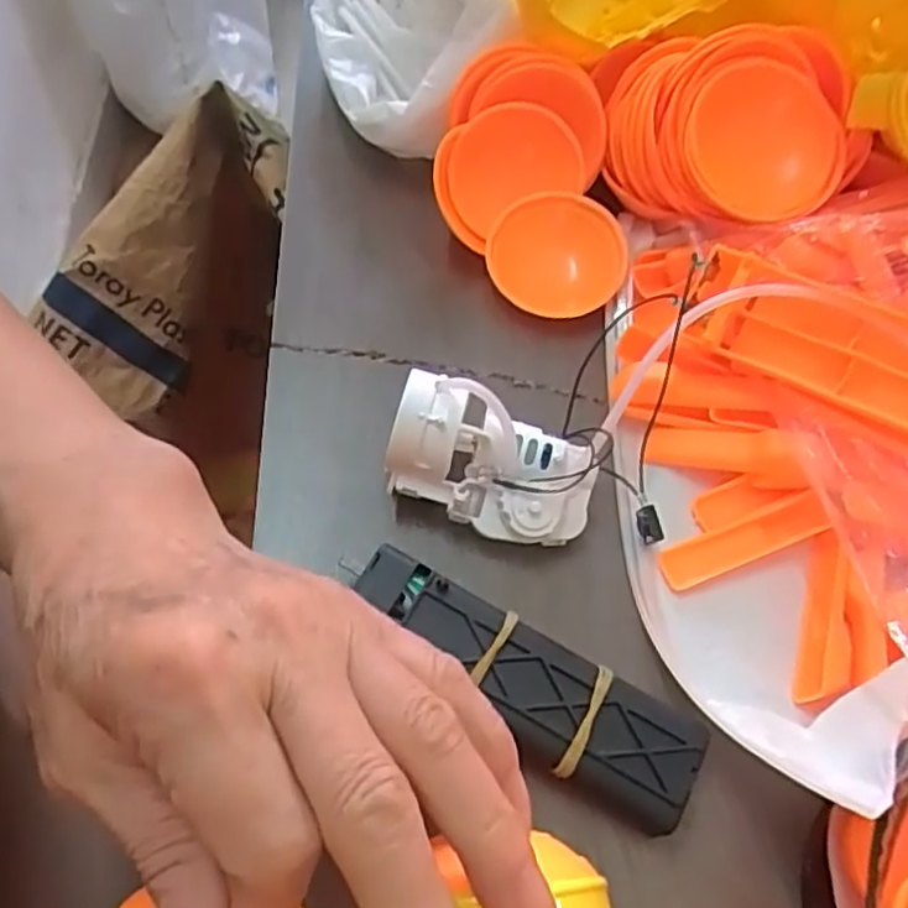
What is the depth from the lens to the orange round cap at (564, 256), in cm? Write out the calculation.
Opposite edges: (484, 256), (628, 256)
True size across the view ≈ 5.7 cm
Apparent size = 628 − 484 = 144 px
Focal length ≈ 790 px
Distance = focal length × true size / apparent size = 790 × 5.7 / 144 = 31.3 cm
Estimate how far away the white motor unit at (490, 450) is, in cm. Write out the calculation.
Opposite edges: (394, 419), (587, 511)
True size across the view ≈ 7.0 cm
Apparent size = √((587 − 394)² + (511 − 419)²) = 214 px
Distance = focal length × true size / apparent size = 790 × 7.0 / 214 = 25.8 cm
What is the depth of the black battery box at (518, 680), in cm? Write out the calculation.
Opposite edges: (352, 584), (695, 783)
True size across the view ≈ 11.7 cm
Apparent size = √((695 − 352)² + (783 − 584)²) = 397 px
Distance = focal length × true size / apparent size = 790 × 11.7 / 397 = 23.3 cm
